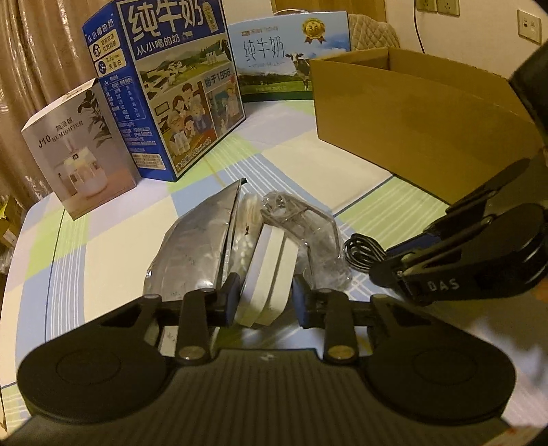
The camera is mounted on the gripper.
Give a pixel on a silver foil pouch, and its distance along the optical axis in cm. x=195, y=254, 18.8 centimeters
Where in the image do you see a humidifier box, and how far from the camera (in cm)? x=75, y=154, 29.5 centimeters
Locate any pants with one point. I can't spot any pants.
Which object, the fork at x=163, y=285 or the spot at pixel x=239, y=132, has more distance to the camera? No fork in view, so I can't say.
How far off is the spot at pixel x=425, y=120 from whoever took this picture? ~21.5 centimeters
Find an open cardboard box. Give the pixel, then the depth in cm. x=421, y=113, 21.4 centimeters
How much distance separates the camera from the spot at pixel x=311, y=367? ~5.5 centimeters
